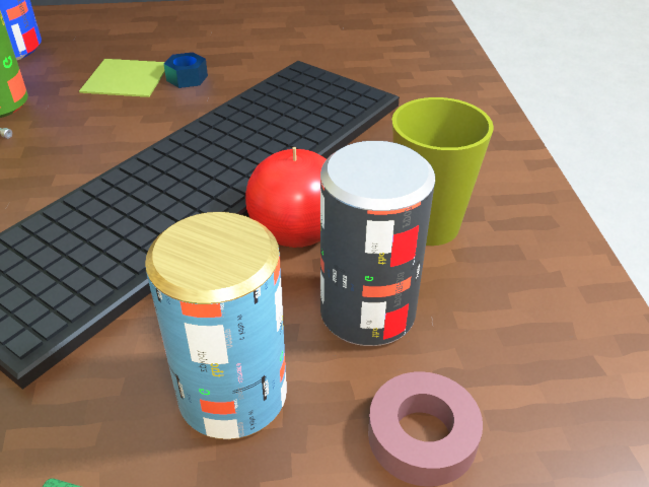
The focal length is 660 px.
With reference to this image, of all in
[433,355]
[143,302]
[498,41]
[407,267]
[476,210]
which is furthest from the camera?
[498,41]

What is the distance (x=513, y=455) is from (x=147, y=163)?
0.372 meters

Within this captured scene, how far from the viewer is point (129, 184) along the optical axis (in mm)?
544

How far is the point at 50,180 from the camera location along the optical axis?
0.577 metres

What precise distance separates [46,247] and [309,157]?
205mm

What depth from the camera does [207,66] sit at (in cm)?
73.7

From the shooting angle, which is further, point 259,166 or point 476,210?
point 476,210

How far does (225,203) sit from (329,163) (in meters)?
0.165

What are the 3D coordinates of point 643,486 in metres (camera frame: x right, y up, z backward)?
(0.176, -0.134, -0.366)

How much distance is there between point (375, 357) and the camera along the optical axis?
1.420 ft

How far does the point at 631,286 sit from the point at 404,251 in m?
0.204

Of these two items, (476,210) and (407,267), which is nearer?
(407,267)

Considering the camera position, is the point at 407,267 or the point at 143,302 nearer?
the point at 407,267

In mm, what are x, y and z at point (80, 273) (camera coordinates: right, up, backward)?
(-171, -21, -466)

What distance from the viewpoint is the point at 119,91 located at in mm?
689

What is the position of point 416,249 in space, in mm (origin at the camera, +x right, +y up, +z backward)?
(54, -3, -391)

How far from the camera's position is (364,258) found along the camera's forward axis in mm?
384

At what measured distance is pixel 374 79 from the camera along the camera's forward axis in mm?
716

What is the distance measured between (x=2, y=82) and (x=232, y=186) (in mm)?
267

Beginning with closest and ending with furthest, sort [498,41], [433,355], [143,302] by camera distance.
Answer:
1. [433,355]
2. [143,302]
3. [498,41]

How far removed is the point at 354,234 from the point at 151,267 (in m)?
0.115

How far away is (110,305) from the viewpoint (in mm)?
447

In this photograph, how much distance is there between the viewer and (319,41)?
2.583 ft
